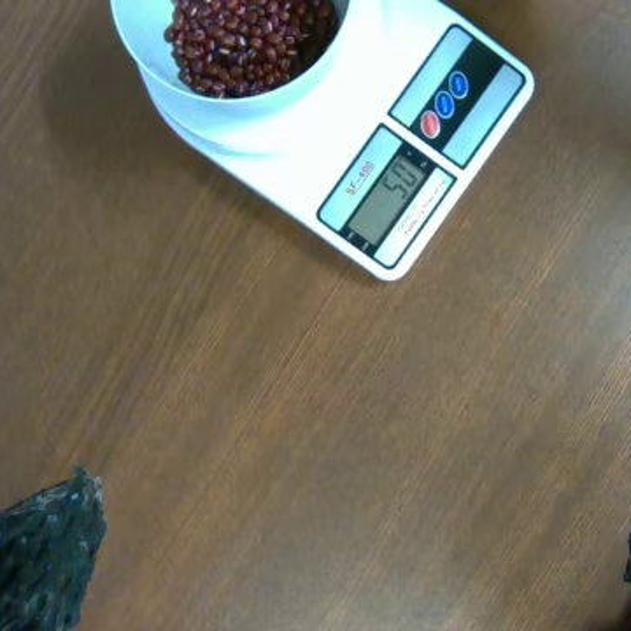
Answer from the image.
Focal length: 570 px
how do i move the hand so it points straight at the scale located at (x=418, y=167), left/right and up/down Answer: 0.024 metres to the right and 0.004 metres up
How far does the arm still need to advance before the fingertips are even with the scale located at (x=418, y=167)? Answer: Approx. 0.268 metres
